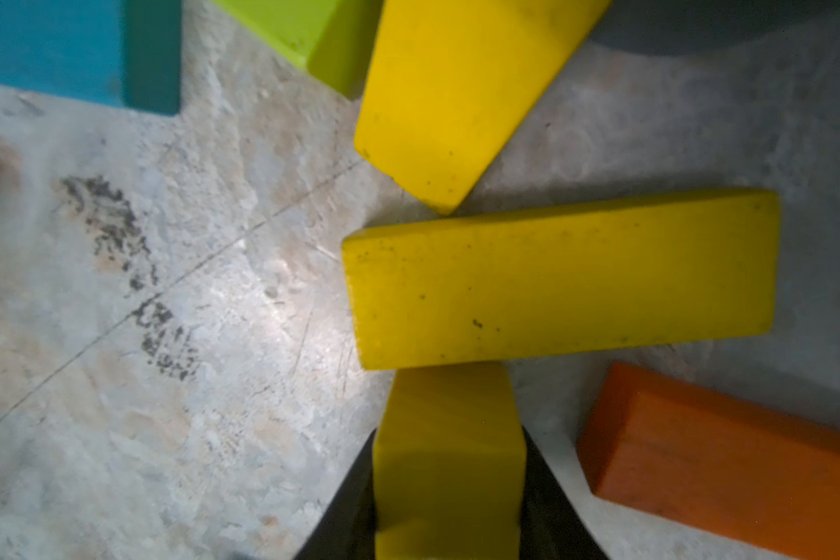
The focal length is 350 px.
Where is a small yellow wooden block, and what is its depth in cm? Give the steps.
Position in the image: (423, 490)
Edges: (373, 461), (525, 461)
Size in the image = 525 - 373 = 152 px
True size: about 2.9 cm
Depth = focal length * true size / size in the image = 350 * 2.9 / 152 = 6.7 cm
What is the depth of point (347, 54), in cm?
6.3
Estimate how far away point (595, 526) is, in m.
0.104
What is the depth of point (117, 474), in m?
0.105
